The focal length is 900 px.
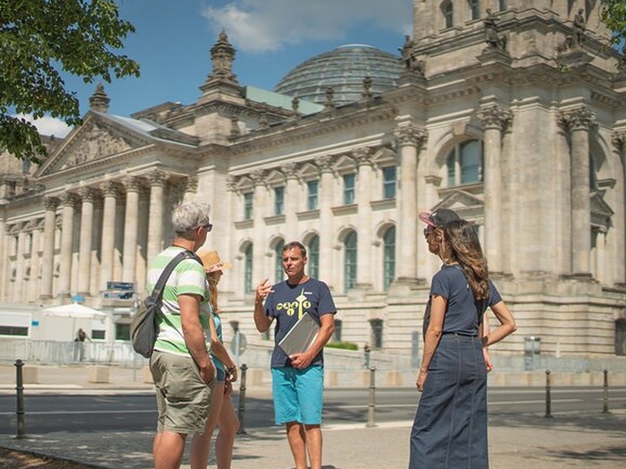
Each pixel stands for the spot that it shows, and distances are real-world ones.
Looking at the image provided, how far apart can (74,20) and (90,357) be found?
32035 millimetres

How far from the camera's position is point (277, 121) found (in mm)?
65789

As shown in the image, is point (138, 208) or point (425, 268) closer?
point (425, 268)

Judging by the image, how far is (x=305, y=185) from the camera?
56436 millimetres

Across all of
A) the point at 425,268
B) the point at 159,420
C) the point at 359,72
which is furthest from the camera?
the point at 359,72

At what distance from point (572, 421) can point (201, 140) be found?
4718 centimetres

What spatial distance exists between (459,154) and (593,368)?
13.0 meters

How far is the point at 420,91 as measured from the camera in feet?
151

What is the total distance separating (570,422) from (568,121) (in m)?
29.0

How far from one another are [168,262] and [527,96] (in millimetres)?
38941

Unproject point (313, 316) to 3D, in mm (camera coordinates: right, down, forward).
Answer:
(8, 772, 8485)

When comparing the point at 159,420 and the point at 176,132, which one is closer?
the point at 159,420

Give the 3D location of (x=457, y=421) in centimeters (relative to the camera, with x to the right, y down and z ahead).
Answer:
(105, 136, 657)

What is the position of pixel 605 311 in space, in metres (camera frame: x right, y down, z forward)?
(13.77, 3.64, 42.49)

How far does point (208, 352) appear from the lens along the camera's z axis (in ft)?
22.6

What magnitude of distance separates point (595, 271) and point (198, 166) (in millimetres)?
28276

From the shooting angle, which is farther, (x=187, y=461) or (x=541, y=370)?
(x=541, y=370)

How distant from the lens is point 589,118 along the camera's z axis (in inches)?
1712

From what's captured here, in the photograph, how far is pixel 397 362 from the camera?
40.0m

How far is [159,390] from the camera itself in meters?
6.79

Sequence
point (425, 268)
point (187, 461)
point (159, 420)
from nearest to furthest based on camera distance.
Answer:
point (159, 420) → point (187, 461) → point (425, 268)

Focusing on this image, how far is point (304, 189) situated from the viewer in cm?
5650

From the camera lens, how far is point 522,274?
139 feet
